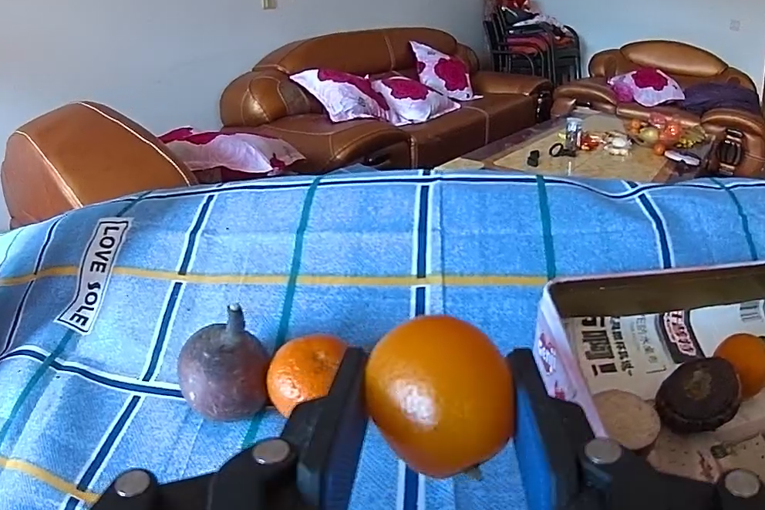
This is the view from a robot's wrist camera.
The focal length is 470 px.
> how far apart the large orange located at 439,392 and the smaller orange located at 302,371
Estimated: 11.9 cm.
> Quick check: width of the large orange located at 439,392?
My estimate is 3.2 cm.
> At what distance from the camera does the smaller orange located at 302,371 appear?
I'd say 19.5 cm.
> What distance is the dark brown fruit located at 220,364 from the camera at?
Maybe 19.2 cm.
